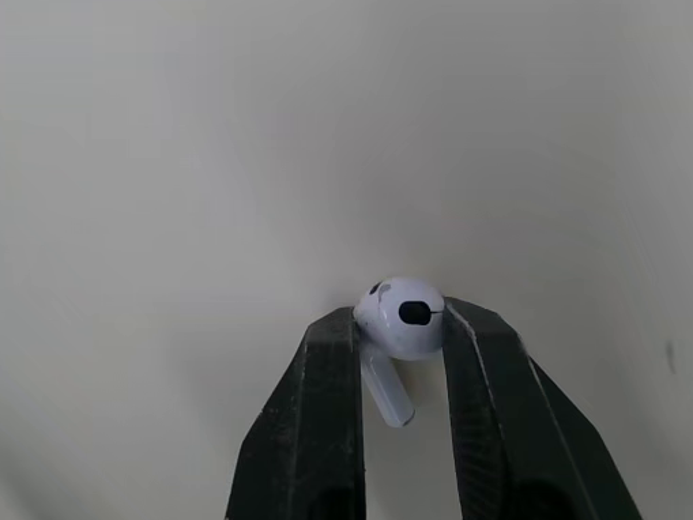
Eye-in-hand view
Depth comparison of the spot at (249, 477) and the spot at (425, 417): the farther is the spot at (425, 417).
The spot at (349, 347) is at a depth of 76 mm.
The range from the camera to the spot at (534, 373) is 71 mm.
Looking through the camera, the spot at (497, 349) is about 75 mm away.
The camera is separated from the spot at (497, 413) by 65 mm.
The distance between the lens and the spot at (334, 192) is 100 mm.
From the spot at (334, 192) to the spot at (249, 477) it is 55 mm.
